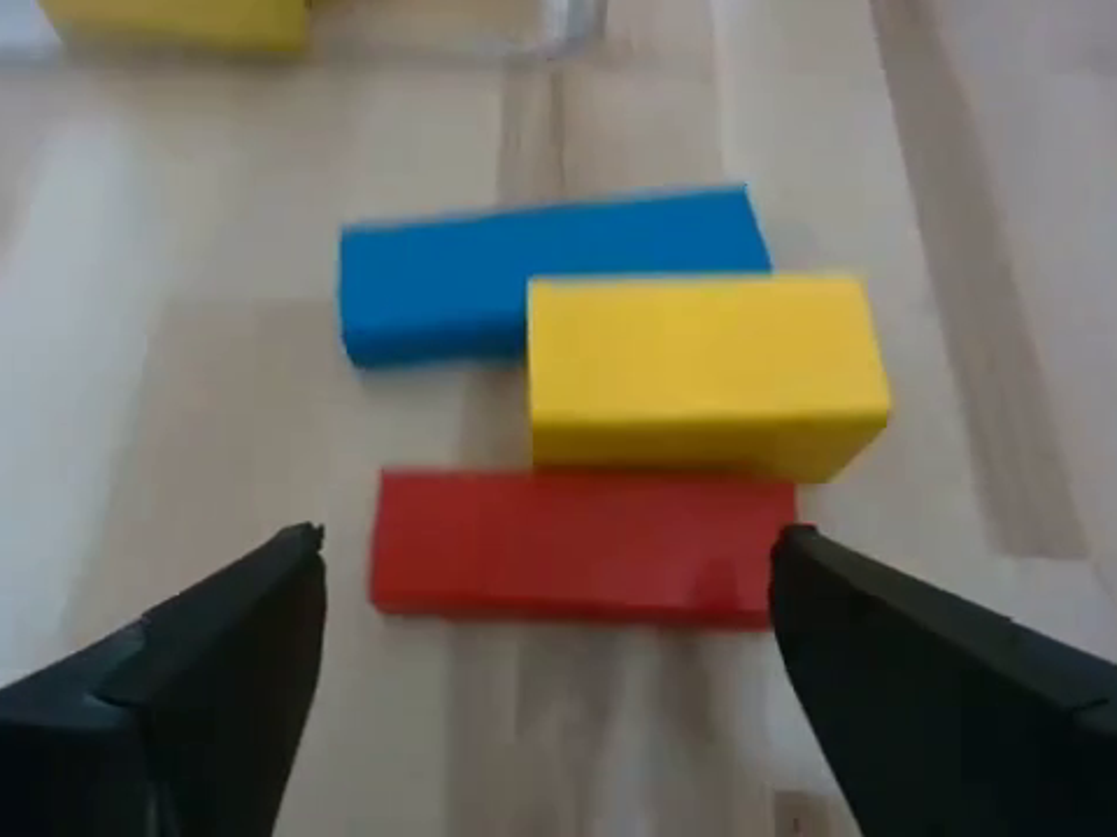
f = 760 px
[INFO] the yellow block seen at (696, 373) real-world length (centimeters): 6.0
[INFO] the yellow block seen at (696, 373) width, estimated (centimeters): 3.4
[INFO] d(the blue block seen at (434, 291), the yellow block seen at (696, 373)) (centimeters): 5.8
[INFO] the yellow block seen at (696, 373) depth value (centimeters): 13.0
